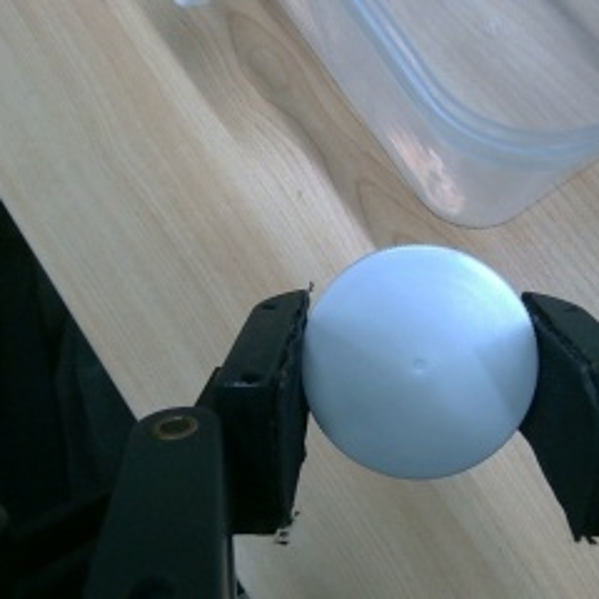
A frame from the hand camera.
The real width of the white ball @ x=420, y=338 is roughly 3.7 cm.
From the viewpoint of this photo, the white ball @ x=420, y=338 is 8.5 cm away.
